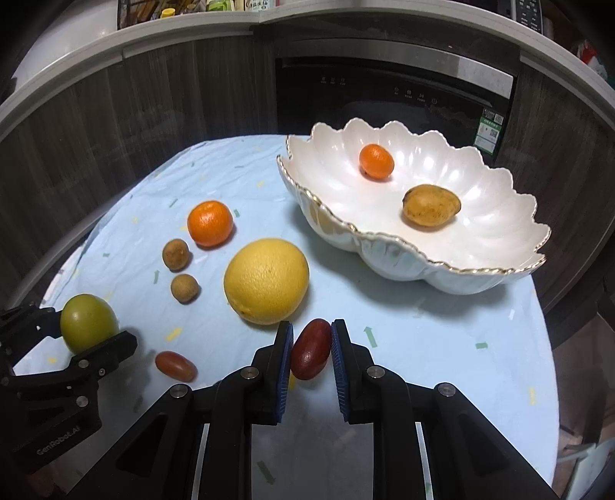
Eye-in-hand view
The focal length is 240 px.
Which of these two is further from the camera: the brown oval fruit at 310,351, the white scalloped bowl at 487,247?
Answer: The white scalloped bowl.
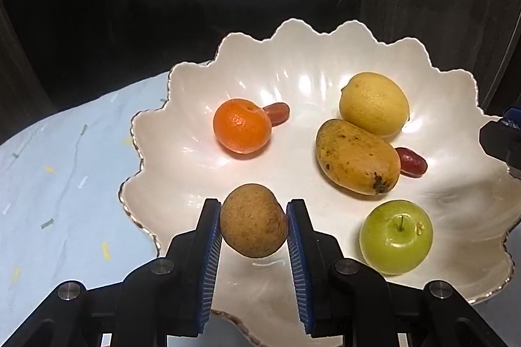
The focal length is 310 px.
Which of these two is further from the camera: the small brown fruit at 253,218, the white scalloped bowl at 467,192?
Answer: The white scalloped bowl.
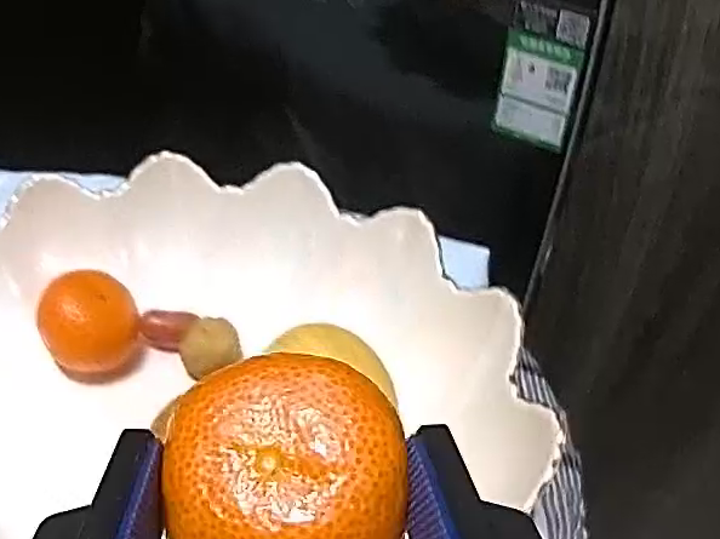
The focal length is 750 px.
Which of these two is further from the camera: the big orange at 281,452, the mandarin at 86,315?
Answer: The mandarin.
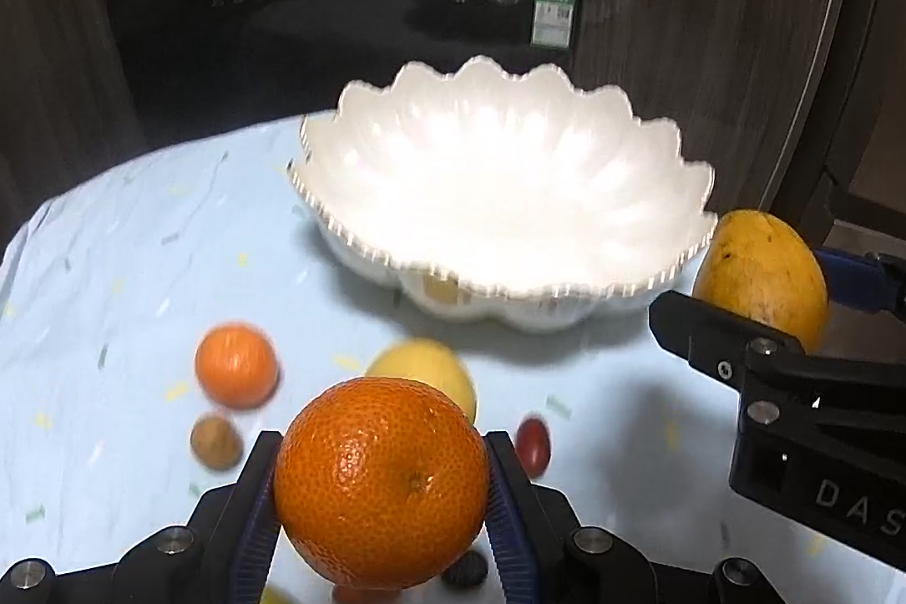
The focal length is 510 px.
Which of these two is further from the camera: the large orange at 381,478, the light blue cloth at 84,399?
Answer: The light blue cloth.
